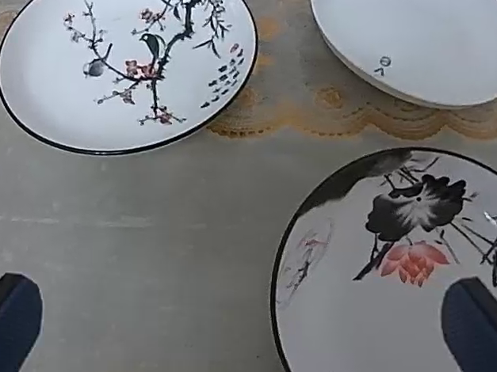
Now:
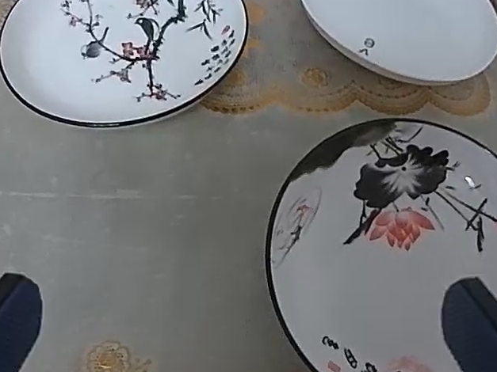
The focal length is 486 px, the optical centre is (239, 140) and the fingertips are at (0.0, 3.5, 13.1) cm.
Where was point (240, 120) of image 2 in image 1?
[249, 145]
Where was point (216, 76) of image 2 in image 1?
[224, 98]
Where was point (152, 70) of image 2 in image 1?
[157, 90]
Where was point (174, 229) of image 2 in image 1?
[181, 260]
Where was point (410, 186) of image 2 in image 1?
[425, 217]
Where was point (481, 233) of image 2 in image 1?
[496, 268]
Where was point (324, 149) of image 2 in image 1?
[336, 180]
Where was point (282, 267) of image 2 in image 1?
[288, 307]
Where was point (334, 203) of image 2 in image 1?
[345, 237]
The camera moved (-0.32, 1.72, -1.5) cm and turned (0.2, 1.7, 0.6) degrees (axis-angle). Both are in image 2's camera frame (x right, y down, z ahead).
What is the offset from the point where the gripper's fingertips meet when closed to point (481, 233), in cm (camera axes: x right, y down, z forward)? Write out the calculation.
Match in image 1: (496, 268)
Lens distortion: too large to triangulate
Depth ≈ 27.8 cm
Right of the camera ≈ 15.4 cm
Down from the camera ≈ 6.0 cm
From the fingertips = (right, down, depth) - fingertips = (15.4, 6.0, 27.8) - (0.0, 3.5, 13.1) = (15.4, 2.5, 14.7) cm
Between the fingers? no
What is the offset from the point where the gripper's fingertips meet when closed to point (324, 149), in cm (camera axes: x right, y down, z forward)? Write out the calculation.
Match in image 1: (336, 180)
Lens distortion: small
Without the rotation = (336, 180) rotated by (-0.2, -1.7, -0.6) degrees = (322, 181)
Shift in y = 181 - 149 = 32 px
Pixels from centre = 181 - 140 = 41 px
Depth = (focal length * move down - pixels from centre * move ahead) / shift = (486 * 1.72 - 41 * (-1.5)) / 32 = (835.92 - (-61.5)) / 32 = 897.42 / 32 = 28.0 cm
Right of the camera = (x - centre x) * depth / focal length = (324 - 239) * 28.0 / 486 = 4.9 cm
Down from the camera = (y - centre y) * depth / focal length = (149 - 140) * 28.0 / 486 = 0.5 cm
From the fingertips = (right, down, depth) - fingertips = (4.9, 0.5, 28.0) - (0.0, 3.5, 13.1) = (4.9, -3.0, 14.9) cm
Between the fingers? no
